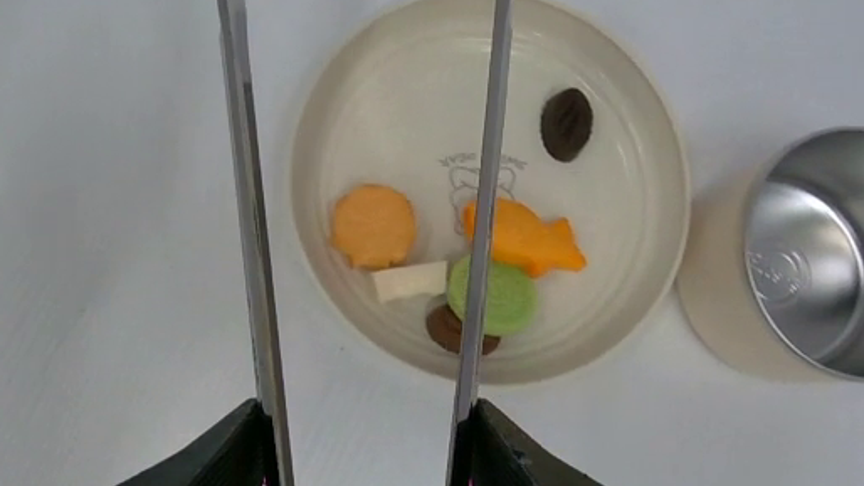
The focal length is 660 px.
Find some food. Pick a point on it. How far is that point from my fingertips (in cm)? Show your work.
Where the fingertips would meet: at (363, 409), depth ≈ 14.9 cm
Food: at (374, 226), depth ≈ 31.3 cm
Forward = object depth - fingertip depth = 31.3 - 14.9 = 16.4 cm
Right of the fingertips ≈ 0.1 cm
Down from the fingertips ≈ -6.5 cm
Straight-line distance = sqrt(forward^2 + right^2 + down^2) = sqrt(16.4^2 + 0.1^2 + (-6.5)^2) = 17.6 cm
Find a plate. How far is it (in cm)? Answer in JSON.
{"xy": [392, 116], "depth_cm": 33.3}
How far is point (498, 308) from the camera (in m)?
0.310
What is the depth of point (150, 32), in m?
0.331
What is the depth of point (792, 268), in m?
0.347
